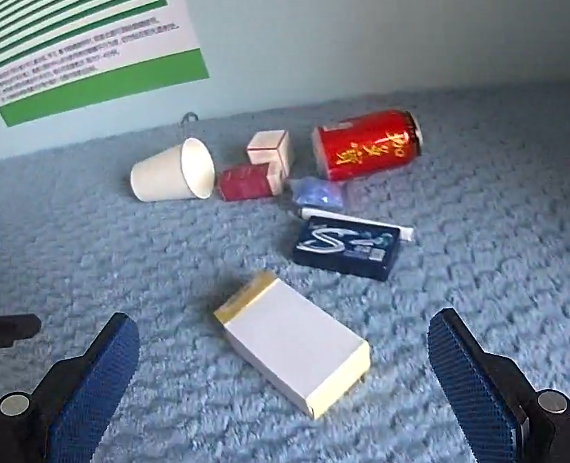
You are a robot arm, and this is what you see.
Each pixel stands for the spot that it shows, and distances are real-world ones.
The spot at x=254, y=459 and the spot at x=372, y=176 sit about 31.5 centimeters from each other.
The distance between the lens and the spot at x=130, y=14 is 55.0 centimeters.
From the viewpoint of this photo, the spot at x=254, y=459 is 27.2 centimeters away.
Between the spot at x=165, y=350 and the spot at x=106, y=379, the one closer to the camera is the spot at x=106, y=379.
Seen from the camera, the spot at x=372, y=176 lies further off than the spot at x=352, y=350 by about 18.0 centimeters.
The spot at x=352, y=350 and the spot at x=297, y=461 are 8.9 centimeters apart.
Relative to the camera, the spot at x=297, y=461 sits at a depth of 26.5 centimeters.
